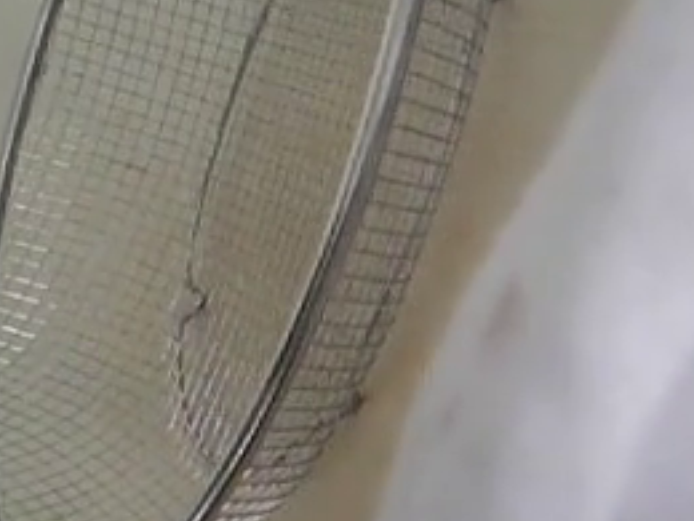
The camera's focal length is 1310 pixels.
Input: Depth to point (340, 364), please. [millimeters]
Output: About 341 millimeters from the camera.
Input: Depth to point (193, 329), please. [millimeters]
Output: About 462 millimeters from the camera.
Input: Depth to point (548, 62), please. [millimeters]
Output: About 345 millimeters from the camera.
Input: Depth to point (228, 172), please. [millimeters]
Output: About 467 millimeters from the camera.
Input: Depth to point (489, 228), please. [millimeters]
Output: About 346 millimeters from the camera.
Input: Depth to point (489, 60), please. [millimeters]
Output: About 363 millimeters from the camera.
